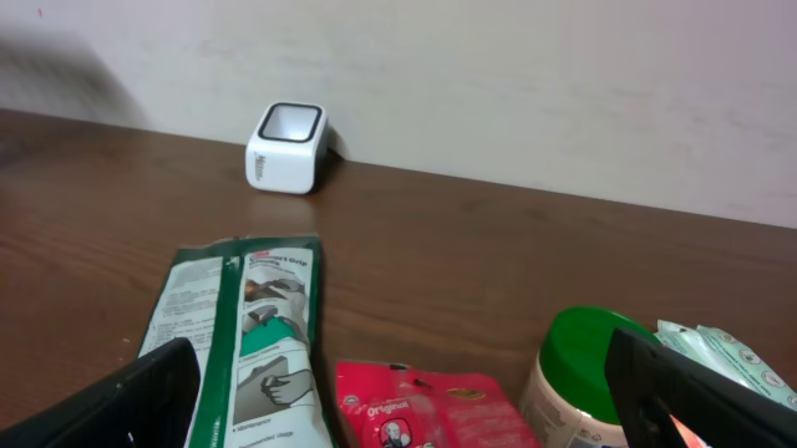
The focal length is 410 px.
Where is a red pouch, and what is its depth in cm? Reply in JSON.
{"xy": [411, 408], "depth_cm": 23.0}
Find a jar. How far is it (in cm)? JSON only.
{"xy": [568, 411], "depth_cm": 21.6}
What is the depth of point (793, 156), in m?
0.517
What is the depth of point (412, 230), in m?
0.473
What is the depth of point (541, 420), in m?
0.237
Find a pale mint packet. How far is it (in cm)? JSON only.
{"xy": [704, 344], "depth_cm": 28.1}
